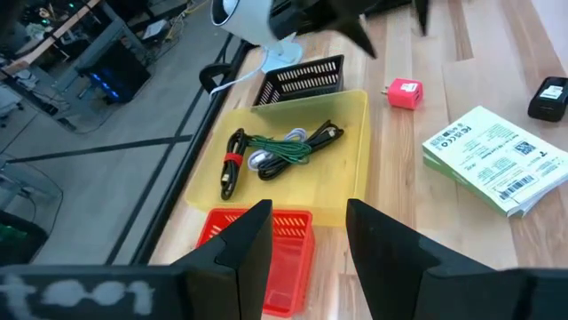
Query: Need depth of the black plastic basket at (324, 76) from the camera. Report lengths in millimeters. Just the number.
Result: 522
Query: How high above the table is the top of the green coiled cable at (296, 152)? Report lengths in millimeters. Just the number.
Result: 36
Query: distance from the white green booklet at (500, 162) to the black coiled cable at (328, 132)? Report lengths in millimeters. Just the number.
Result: 216
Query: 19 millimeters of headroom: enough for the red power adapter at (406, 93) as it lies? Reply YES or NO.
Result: NO.
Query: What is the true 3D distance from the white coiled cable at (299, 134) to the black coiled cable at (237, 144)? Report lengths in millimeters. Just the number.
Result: 112
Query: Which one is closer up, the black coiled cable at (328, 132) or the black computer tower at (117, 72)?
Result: black coiled cable
